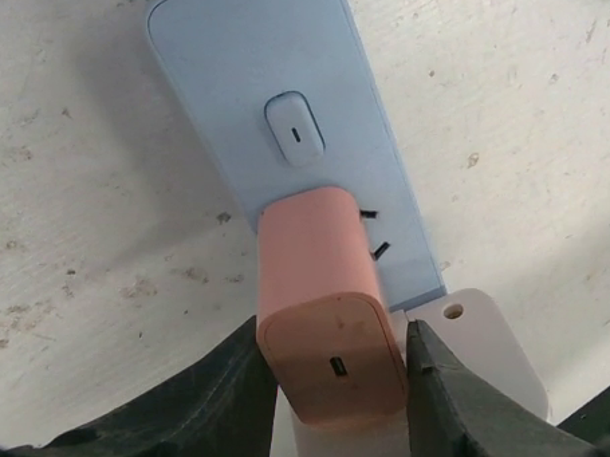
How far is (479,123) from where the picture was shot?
0.679 ft

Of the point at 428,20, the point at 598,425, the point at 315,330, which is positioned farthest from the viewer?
the point at 598,425

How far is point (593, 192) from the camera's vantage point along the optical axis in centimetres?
24.8

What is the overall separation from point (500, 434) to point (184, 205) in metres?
0.124

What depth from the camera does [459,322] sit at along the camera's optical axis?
0.165m

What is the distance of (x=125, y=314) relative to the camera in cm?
18.1

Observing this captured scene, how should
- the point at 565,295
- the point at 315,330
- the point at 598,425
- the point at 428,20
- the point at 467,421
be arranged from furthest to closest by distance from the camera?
the point at 598,425 → the point at 565,295 → the point at 428,20 → the point at 315,330 → the point at 467,421

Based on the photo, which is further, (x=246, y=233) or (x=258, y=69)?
(x=246, y=233)

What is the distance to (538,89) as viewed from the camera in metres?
0.211

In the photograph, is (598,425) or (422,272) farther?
(598,425)

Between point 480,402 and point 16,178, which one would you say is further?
point 16,178

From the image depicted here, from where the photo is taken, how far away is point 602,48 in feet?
0.710

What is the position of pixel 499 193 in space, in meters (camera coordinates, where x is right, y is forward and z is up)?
(0.077, 0.225, 0.014)

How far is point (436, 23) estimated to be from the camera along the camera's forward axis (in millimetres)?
184

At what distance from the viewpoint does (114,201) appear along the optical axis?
0.546 feet

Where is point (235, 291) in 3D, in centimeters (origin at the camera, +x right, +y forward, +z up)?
(-2.2, 19.4, -2.1)

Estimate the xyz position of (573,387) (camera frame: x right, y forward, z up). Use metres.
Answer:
(0.151, 0.309, -0.090)

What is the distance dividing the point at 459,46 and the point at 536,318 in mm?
143

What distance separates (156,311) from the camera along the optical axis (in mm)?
185

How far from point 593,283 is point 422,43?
6.47 inches

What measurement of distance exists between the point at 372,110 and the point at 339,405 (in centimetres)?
7.1

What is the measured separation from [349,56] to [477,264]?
0.429 ft
